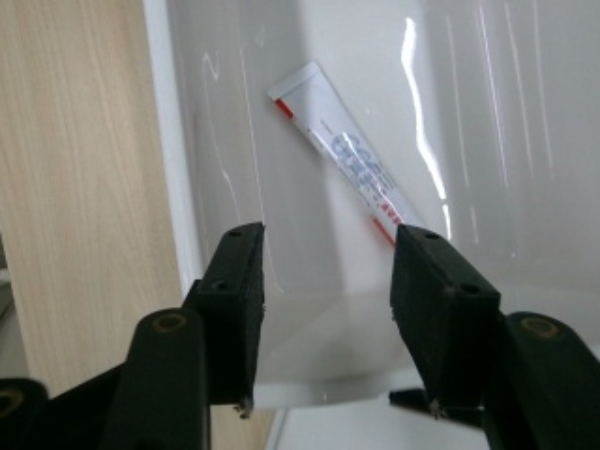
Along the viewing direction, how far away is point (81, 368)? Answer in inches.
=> about 9.7in
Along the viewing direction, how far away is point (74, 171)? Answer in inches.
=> about 9.7in
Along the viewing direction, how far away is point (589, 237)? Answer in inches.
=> about 9.9in
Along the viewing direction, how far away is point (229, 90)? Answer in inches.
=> about 9.8in
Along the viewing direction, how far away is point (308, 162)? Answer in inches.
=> about 9.7in
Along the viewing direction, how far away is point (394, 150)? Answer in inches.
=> about 9.8in
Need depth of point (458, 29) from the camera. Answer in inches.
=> about 9.8in
